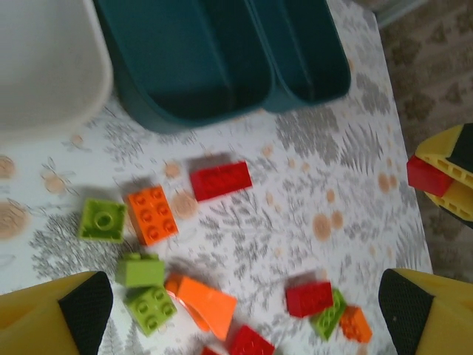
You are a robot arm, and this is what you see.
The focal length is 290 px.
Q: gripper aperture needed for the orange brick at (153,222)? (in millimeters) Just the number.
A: 34
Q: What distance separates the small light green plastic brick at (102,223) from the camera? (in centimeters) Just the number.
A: 23.0
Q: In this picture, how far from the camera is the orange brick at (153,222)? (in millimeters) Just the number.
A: 255
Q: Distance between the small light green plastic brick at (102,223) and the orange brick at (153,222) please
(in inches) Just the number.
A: 1.7
